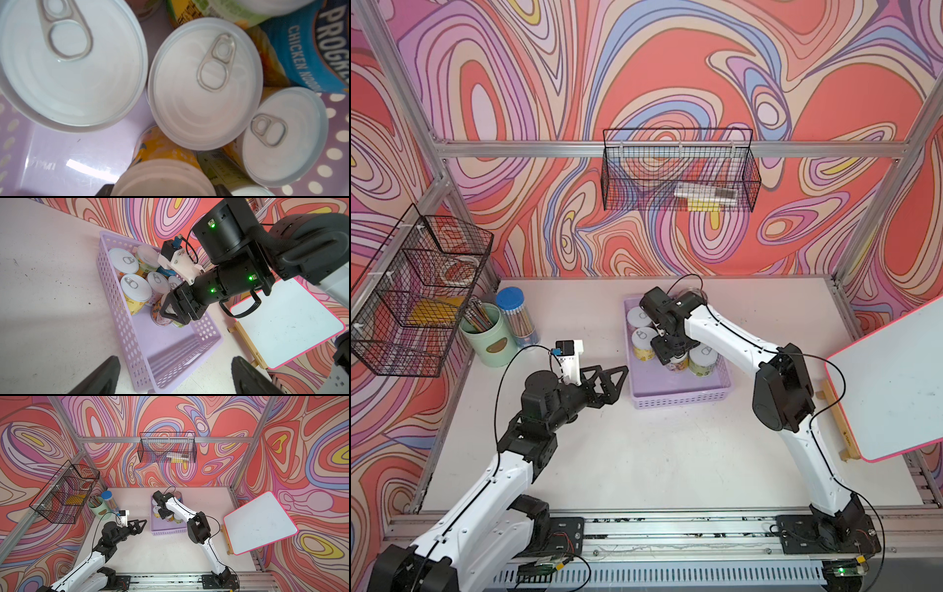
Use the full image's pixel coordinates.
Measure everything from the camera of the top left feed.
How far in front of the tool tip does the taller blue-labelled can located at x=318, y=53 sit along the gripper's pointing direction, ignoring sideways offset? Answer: 1.9 centimeters
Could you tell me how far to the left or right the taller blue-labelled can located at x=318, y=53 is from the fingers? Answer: right: 8.1 centimeters
